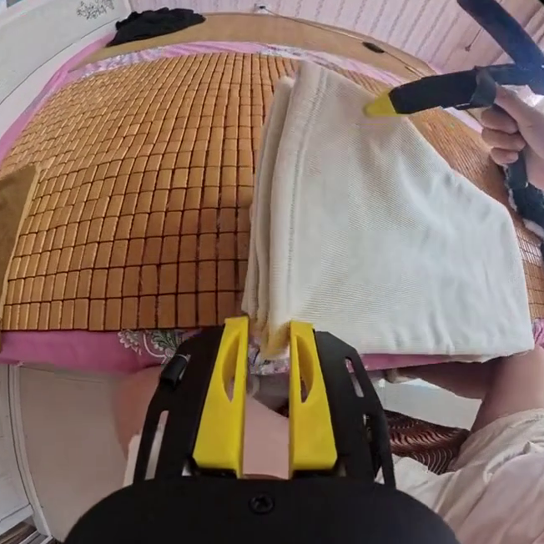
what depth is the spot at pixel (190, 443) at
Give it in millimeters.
About 54 mm

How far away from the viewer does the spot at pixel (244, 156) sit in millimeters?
About 352 mm

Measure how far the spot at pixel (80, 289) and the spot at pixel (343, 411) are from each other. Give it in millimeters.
About 318 mm

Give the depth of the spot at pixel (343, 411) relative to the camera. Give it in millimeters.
About 66 mm

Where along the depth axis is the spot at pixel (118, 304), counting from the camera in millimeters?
About 240 mm

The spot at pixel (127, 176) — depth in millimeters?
About 311 mm

